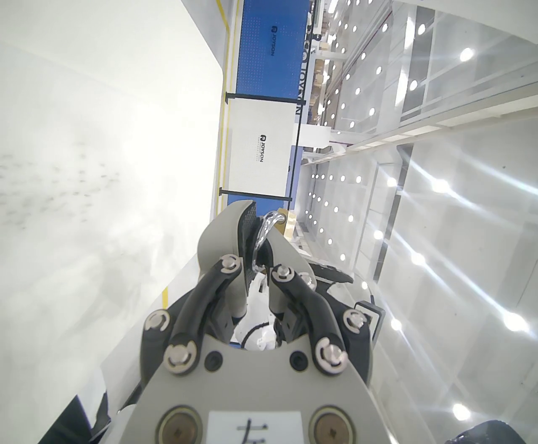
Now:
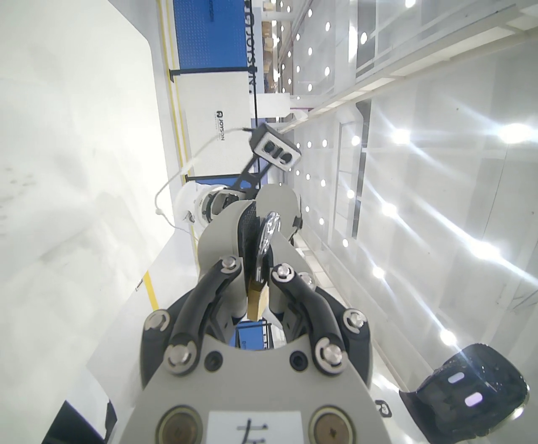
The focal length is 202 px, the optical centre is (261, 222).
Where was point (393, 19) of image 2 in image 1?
[446, 71]
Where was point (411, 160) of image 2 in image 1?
[448, 211]
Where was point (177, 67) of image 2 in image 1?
[233, 91]
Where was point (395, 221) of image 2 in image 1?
[424, 271]
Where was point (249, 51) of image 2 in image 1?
[300, 84]
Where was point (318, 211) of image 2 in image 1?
[341, 246]
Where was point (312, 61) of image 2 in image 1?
[358, 100]
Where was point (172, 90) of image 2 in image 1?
[224, 111]
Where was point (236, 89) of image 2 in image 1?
[282, 117]
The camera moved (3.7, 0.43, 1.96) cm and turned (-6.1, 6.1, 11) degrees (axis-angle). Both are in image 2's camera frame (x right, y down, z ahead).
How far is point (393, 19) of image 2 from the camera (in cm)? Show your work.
Match in image 1: (446, 71)
Lens distortion: too large to triangulate
Depth by eye ~ 587.9 cm
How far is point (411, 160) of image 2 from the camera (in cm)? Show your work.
Match in image 1: (448, 211)
Lens distortion: too large to triangulate
Depth by eye ~ 678.5 cm
